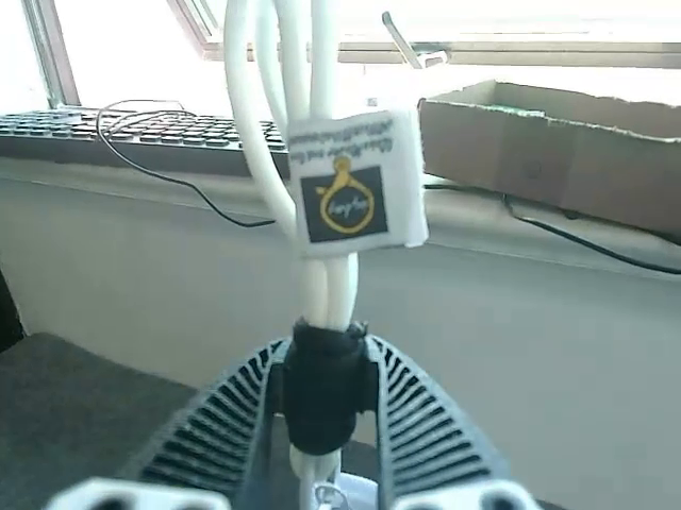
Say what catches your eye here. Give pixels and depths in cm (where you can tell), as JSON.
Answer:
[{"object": "cardboard box", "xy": [553, 148], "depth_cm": 30.9}, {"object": "bright window", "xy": [117, 48]}, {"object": "sill", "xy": [501, 224], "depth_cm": 32.3}, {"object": "keyboard", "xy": [106, 130], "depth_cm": 47.9}, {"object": "pale wall", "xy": [553, 341], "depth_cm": 35.8}]

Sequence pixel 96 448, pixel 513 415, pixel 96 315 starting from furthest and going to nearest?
pixel 96 315
pixel 96 448
pixel 513 415

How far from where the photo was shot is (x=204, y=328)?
0.534 metres

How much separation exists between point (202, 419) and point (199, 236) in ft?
1.332

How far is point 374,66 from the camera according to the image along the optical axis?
0.789m

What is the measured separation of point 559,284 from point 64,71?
75.5cm

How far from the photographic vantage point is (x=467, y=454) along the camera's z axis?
8.6cm

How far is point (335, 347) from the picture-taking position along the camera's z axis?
0.370 feet

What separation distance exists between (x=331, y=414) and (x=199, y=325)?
451 millimetres

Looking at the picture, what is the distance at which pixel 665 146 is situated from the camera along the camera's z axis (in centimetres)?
27.4

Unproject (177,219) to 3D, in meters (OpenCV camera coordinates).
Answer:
(-0.175, -0.036, 0.478)

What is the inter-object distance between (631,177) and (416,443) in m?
0.267

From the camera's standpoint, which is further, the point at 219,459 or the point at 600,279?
the point at 600,279

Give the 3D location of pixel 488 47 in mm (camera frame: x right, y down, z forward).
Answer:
(206, -317, 732)

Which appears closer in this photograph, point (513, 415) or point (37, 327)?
point (513, 415)

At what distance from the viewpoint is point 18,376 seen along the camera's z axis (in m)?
0.613

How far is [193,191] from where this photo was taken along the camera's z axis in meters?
0.420

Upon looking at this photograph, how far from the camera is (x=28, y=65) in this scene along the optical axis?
686mm
